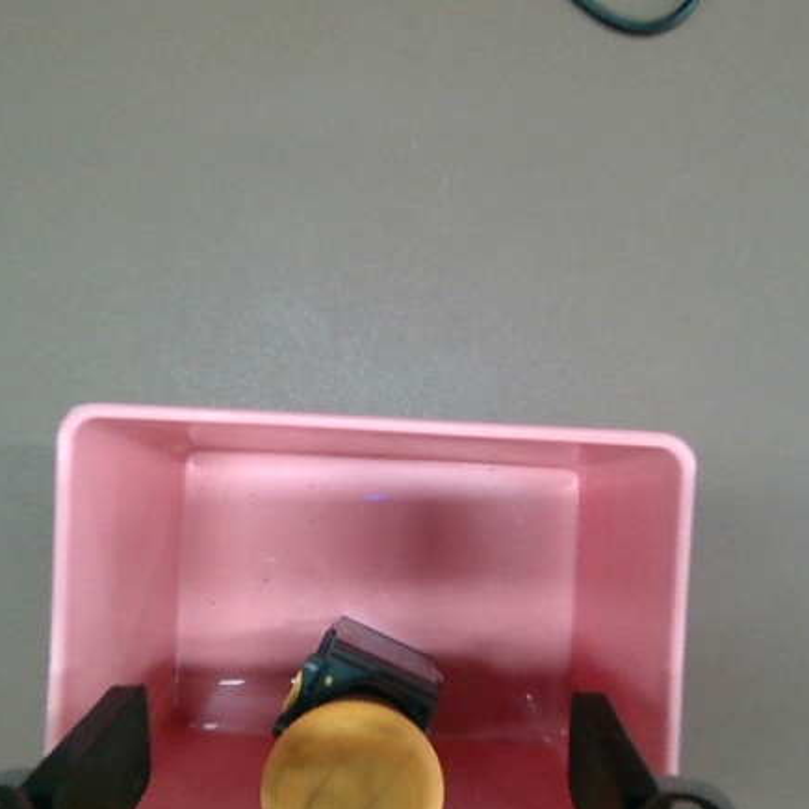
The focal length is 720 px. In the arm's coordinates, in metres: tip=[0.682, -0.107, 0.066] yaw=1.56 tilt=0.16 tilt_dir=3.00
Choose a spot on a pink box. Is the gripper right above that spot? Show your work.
Pink box: pixel (516, 552)
Going straight down, the gripper lands at: (365, 709)
Error right in the image ~ 0.047 m
Error up in the image ~ 0.028 m
Image right, in the arm's axes = (cos(yaw), sin(yaw)) = (cos(1.56), sin(1.56)) = (0.011, 1.000)
Image up, in the arm's axes = (-sin(yaw), cos(yaw)) = (-1.000, 0.011)
Move = error right * image right + error up * image up = 0.047 * (0.011, 1.000) + 0.028 * (-1.000, 0.011) = (-0.027, 0.047) m
Target = tip + move = (0.682, -0.107) + (-0.027, 0.047) = (0.655, -0.060) m
Distance to move = sqrt((-0.027)**2 + 0.047**2) = 0.054 m
Lined up (within 0.02 m)? 0.054 >= 0.02, so no
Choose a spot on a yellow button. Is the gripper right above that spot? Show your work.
Yellow button: pixel (353, 789)
Going straight down, the gripper lands at: (365, 709)
Error right in the image ~ -0.002 m
Error up in the image ~ -0.012 m
Image right, in the arm's axes = (cos(yaw), sin(yaw)) = (cos(1.56), sin(1.56)) = (0.011, 1.000)
Image up, in the arm's axes = (-sin(yaw), cos(yaw)) = (-1.000, 0.011)
Move = error right * image right + error up * image up = -0.002 * (0.011, 1.000) + (-0.012) * (-1.000, 0.011) = (0.012, -0.002) m
Target = tip + move = (0.682, -0.107) + (0.012, -0.002) = (0.694, -0.109) m
Distance to move = sqrt(0.012**2 + (-0.002)**2) = 0.012 m
Lined up (within 0.02 m)? 0.012 < 0.02, so yes
